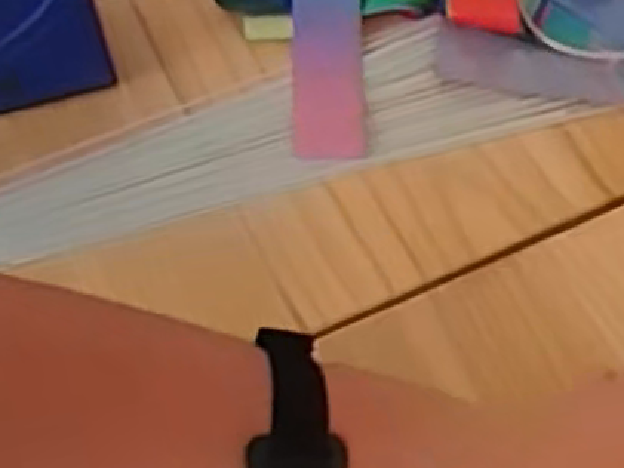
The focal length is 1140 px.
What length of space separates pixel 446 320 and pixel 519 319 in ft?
0.122

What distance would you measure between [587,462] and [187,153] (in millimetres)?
296

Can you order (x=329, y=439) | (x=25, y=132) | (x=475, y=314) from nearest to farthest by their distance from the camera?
(x=329, y=439) → (x=475, y=314) → (x=25, y=132)

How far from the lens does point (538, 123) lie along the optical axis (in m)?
0.636

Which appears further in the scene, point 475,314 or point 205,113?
point 205,113

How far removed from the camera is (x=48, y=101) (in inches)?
25.17

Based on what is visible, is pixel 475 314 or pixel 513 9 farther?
pixel 513 9

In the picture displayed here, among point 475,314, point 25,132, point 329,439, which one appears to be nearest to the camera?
point 329,439

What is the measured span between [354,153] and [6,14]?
0.193m

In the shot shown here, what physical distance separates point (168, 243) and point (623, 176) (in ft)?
0.812

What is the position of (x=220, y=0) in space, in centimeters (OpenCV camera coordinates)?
(-5.3, -13.6, 67.4)

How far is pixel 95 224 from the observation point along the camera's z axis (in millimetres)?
603

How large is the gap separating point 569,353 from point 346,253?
4.93 inches

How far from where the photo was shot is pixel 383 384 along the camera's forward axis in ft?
1.410

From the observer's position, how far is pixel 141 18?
67.3 centimetres

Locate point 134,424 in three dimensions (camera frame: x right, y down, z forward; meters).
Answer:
(-0.058, 0.063, 0.378)

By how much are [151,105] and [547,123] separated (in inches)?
8.71

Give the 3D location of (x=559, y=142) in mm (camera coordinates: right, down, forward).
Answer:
(138, -51, 631)

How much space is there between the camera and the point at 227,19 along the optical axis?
2.208ft

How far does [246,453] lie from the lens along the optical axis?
15.52 inches

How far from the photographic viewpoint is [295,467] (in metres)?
0.396

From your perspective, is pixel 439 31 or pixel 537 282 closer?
pixel 537 282

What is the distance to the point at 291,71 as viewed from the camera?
65.3 cm
